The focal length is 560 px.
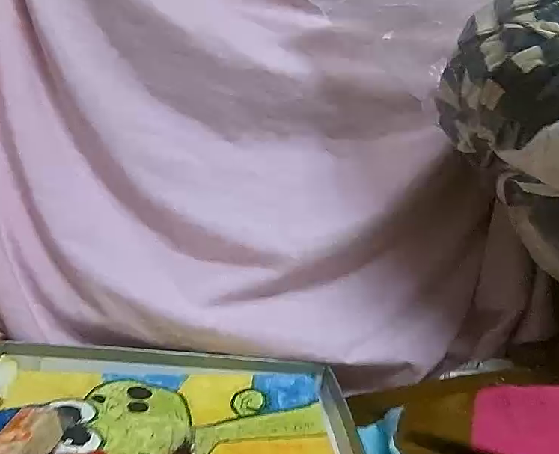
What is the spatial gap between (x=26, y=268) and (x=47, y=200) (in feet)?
0.25

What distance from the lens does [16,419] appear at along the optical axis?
0.39 m

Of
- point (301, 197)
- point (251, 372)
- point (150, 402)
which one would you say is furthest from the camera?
point (301, 197)

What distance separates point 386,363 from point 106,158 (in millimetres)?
366

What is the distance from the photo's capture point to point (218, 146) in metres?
0.60

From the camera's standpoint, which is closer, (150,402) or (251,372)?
(150,402)

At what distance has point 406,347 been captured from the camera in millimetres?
566

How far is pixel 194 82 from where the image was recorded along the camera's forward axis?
23.39 inches

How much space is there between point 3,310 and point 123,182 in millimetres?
184

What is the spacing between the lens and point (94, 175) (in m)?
0.58

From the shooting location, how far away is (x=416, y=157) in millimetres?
611

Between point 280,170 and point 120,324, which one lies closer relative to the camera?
point 120,324

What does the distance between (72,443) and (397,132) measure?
0.48 m

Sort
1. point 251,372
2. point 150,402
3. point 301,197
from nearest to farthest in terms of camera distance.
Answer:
point 150,402, point 251,372, point 301,197

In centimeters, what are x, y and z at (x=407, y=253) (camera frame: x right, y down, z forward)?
(14.4, 2.8, 61.5)

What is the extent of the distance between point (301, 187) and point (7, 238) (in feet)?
1.05

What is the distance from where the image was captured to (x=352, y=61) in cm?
61.9

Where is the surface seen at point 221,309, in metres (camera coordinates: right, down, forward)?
(-0.058, 0.083, 0.557)

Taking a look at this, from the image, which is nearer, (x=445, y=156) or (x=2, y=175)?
(x=2, y=175)

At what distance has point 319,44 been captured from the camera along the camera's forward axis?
0.62 m

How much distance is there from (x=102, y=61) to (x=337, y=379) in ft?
1.41

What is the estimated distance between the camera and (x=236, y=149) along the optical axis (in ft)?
1.98

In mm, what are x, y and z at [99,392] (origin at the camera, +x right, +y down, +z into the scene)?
(-176, 156, 501)
